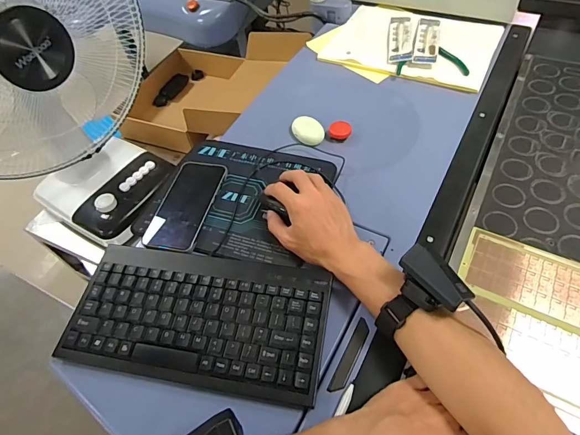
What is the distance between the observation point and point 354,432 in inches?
11.90

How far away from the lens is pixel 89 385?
401 millimetres

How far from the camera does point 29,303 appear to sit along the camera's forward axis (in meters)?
0.80

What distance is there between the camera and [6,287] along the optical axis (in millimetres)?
826

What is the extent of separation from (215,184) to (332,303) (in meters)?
0.26

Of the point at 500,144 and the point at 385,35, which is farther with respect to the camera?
the point at 385,35

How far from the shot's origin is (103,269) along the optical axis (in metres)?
0.47

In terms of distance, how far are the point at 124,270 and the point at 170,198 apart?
0.454ft

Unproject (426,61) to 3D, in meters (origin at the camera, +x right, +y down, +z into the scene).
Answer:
(0.258, -0.293, 0.710)

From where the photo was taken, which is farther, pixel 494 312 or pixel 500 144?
pixel 500 144

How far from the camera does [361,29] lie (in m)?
0.83

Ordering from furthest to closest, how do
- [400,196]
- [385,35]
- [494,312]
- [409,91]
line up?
[385,35] > [409,91] > [400,196] > [494,312]

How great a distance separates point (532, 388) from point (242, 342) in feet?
0.87

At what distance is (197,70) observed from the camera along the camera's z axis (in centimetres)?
131.6

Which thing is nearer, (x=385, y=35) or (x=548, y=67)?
(x=548, y=67)

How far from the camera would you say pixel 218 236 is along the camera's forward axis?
1.704 feet

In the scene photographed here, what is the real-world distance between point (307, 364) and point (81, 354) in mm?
253

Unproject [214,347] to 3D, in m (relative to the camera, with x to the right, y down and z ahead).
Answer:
(-0.081, 0.139, 0.405)

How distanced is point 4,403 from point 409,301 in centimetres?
75.2

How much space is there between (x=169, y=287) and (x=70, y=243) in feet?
2.23

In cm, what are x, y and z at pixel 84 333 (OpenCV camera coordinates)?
(-23.2, 13.2, 42.6)

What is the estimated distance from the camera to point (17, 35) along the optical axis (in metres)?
0.60

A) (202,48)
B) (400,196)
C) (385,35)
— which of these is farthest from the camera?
(202,48)
